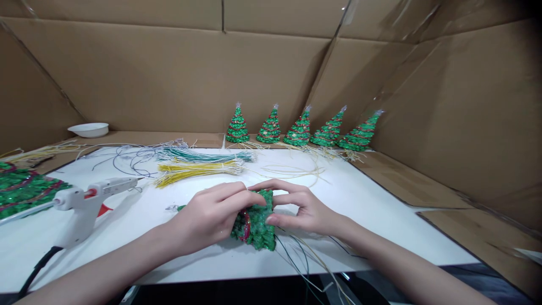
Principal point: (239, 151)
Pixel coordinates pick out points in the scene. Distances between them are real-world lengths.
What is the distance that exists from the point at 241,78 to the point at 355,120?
60.3cm

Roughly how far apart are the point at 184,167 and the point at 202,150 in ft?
0.476

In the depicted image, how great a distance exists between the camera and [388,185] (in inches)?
13.62

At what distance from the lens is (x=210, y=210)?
126 mm

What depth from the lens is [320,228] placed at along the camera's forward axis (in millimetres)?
163

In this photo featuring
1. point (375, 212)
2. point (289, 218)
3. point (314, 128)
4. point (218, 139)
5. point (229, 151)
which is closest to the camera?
point (289, 218)

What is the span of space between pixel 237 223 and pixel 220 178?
18.0 centimetres

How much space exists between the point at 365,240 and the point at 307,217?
87 mm

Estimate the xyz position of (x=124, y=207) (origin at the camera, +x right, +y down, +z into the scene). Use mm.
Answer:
(-225, 146, 259)

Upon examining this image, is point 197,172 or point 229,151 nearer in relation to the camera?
point 197,172

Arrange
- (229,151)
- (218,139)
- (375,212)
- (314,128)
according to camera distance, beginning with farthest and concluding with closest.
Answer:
1. (314,128)
2. (218,139)
3. (229,151)
4. (375,212)

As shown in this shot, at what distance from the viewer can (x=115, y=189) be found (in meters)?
0.238

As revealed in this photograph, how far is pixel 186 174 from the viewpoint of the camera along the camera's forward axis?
0.334 meters

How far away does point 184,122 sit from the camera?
602 mm

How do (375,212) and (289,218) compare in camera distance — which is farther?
(375,212)

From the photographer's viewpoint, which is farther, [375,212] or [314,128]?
[314,128]

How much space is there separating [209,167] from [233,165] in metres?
0.063

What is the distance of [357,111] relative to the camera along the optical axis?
0.612 m

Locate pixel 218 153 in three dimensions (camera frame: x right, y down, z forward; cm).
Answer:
(-7.1, 0.7, 46.7)

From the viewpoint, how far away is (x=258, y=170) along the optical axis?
0.386 m

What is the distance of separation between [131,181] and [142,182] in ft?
0.191

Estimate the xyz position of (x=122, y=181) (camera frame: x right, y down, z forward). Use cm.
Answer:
(-21.9, 7.6, 24.9)

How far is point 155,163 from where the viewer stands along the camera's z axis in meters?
0.393
